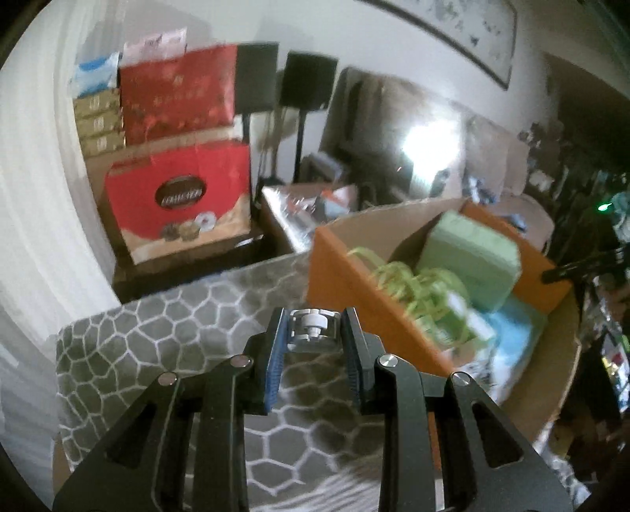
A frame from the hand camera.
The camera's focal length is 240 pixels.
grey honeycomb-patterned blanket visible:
Yes
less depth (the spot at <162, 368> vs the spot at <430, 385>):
The spot at <430, 385>
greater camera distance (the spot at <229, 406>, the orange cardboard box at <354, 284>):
The orange cardboard box at <354, 284>
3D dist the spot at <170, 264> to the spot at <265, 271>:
371 mm
